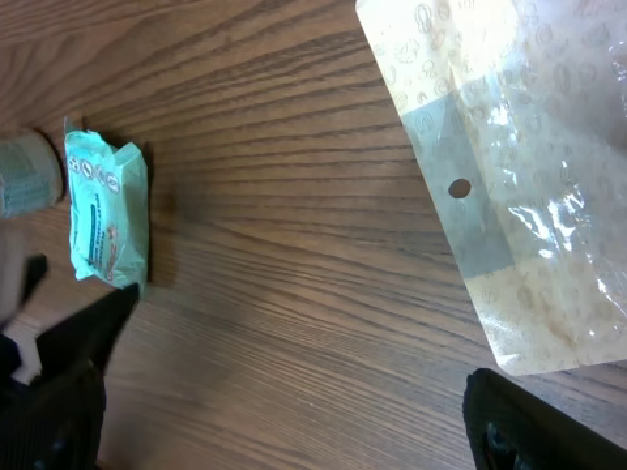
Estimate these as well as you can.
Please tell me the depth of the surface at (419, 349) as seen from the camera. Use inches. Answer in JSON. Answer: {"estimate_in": 8.4}
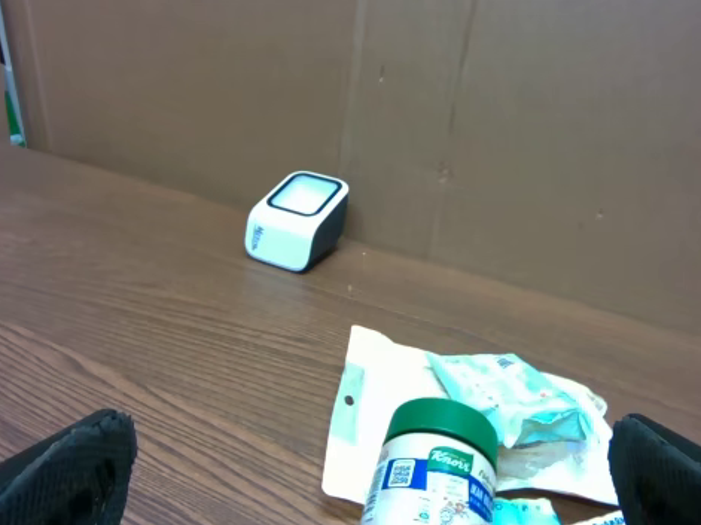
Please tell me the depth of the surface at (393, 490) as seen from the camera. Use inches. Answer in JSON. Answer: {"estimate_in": 9.3}
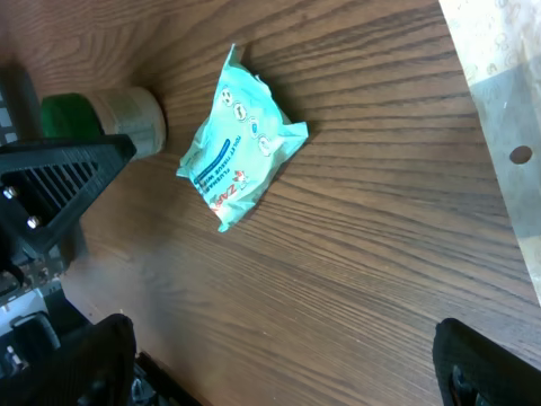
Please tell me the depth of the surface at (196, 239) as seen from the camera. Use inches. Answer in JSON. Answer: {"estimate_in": 14.9}
